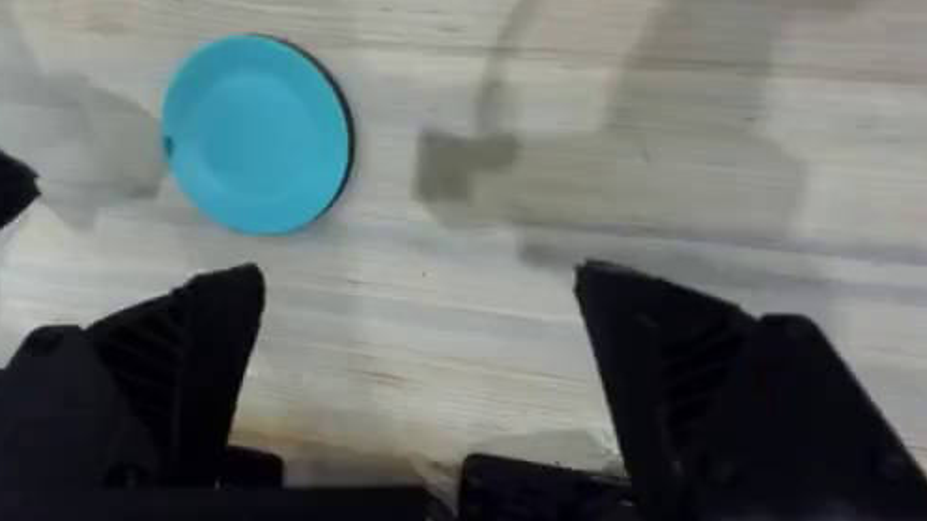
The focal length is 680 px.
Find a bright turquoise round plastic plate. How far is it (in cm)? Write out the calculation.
Pixel: (255, 114)
Opposite edges: (256, 36), (256, 232)
Apparent span = 232 − 36 = 196 px
Actual span ≈ 11.3 cm
Depth = focal length × actual span ÷ apparent span = 680 × 11.3 ÷ 196 = 39.2 cm
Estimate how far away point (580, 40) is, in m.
0.347
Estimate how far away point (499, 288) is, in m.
0.397
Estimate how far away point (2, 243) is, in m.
0.463
